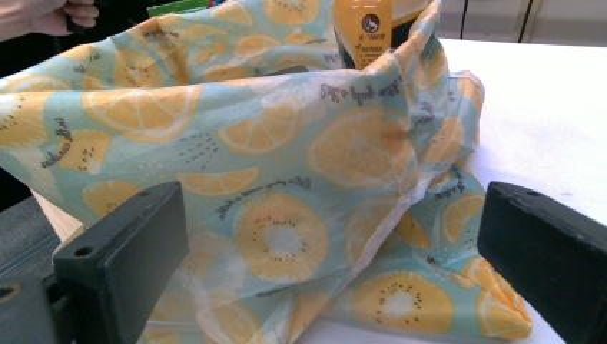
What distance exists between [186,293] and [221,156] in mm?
65

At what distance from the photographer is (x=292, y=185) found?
12.5 centimetres

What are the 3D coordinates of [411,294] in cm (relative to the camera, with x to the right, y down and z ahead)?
(5.3, 6.0, 15.1)

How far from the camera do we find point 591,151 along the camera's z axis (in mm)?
235

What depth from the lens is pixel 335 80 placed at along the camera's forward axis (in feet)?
0.367

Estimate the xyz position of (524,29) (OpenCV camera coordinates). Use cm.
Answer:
(90.6, -58.0, 126.1)

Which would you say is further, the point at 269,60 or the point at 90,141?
the point at 269,60

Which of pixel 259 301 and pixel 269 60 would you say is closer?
pixel 259 301

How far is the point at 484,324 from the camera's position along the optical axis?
14.1cm

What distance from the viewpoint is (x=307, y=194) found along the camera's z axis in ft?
0.419

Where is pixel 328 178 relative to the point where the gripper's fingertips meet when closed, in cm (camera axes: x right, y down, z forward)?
(0.1, -0.4, 1.3)

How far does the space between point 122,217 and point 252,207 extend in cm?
6.4

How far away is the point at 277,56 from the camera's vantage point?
10.44 inches

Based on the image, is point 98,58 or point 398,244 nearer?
point 398,244

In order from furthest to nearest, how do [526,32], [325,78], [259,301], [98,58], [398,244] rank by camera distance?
[526,32], [98,58], [398,244], [259,301], [325,78]

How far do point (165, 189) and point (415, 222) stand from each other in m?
0.132

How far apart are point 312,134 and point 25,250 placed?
5.413ft

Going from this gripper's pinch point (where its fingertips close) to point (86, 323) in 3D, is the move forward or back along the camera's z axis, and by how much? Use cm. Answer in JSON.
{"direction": "back", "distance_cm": 5.7}

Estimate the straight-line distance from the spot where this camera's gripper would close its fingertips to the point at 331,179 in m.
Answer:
0.015

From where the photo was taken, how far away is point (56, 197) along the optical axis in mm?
129

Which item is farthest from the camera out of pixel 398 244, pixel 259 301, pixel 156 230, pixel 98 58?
pixel 98 58

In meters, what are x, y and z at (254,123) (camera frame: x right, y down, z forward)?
(-0.018, -0.017, 0.114)

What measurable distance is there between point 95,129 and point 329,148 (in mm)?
91

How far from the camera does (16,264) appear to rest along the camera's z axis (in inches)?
47.75

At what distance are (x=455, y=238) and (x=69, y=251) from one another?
6.78 inches

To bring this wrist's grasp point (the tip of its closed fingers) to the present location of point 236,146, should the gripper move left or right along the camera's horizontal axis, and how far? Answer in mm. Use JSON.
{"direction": "left", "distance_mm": 33}

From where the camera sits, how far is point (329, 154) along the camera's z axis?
121mm
